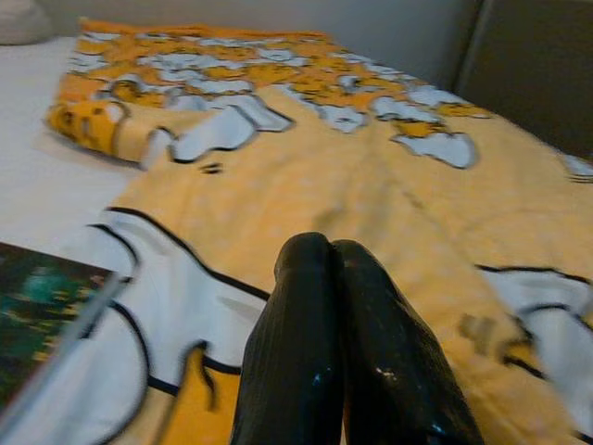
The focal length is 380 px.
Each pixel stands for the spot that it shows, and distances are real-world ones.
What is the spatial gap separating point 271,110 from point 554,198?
1.225 ft

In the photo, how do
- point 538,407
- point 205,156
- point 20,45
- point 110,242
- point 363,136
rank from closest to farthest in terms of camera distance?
1. point 538,407
2. point 110,242
3. point 205,156
4. point 363,136
5. point 20,45

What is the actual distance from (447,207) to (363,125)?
23.0cm

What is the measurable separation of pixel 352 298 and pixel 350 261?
13 millimetres

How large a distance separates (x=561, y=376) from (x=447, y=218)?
0.174 m

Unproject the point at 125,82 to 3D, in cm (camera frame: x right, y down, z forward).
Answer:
(-30.9, -25.0, 68.2)

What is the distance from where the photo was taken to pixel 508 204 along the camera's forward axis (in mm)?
448

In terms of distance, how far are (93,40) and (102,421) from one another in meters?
1.081

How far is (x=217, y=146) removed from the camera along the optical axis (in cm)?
41.1

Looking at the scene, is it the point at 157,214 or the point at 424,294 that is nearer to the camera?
the point at 424,294

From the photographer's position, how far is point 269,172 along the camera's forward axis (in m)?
0.373

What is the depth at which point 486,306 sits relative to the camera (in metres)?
0.296

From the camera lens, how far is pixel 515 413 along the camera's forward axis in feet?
0.886

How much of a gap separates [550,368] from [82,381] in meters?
0.364

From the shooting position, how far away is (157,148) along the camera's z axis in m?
0.431

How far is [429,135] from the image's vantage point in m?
0.593

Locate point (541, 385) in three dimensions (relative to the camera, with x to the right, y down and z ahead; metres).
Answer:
(0.182, 0.122, 0.279)

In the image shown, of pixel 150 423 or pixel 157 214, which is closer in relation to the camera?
pixel 150 423

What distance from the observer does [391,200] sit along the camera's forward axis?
0.359m

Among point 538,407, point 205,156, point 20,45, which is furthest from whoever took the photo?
point 20,45

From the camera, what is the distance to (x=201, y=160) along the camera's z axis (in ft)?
1.298

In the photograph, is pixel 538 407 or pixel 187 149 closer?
pixel 538 407

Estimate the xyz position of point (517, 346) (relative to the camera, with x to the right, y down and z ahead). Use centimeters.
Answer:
(17.0, 9.6, 28.7)
